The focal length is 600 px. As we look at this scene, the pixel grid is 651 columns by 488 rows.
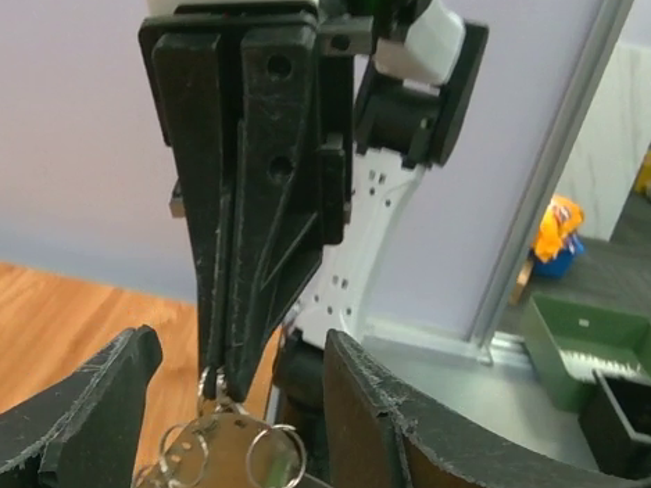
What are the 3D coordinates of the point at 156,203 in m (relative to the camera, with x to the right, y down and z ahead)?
(-0.259, -0.062, 0.893)

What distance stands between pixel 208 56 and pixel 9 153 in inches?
32.25

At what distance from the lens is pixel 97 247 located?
0.927m

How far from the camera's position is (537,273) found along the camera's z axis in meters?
3.349

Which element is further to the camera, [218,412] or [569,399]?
[569,399]

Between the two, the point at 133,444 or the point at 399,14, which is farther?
the point at 399,14

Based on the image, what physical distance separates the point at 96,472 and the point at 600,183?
4.295 meters

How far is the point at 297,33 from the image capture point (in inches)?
7.38

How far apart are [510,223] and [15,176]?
73.9cm

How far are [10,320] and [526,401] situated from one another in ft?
2.320

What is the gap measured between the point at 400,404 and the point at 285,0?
143mm

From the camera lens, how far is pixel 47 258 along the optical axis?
93.9 cm

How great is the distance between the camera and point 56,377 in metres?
0.675

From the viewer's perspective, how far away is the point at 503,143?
0.833 m

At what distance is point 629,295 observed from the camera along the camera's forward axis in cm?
336.4

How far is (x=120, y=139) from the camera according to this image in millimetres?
854

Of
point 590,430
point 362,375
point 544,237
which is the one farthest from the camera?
point 544,237

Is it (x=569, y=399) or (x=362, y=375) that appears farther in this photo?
(x=569, y=399)

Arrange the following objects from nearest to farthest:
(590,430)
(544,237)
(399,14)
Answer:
1. (399,14)
2. (590,430)
3. (544,237)

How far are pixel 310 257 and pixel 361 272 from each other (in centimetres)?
32.7

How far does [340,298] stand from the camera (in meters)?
0.573

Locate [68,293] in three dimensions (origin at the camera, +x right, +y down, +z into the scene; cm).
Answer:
(-37.6, 7.2, 83.5)

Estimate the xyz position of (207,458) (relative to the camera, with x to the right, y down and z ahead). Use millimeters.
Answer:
(-39, 70, 191)
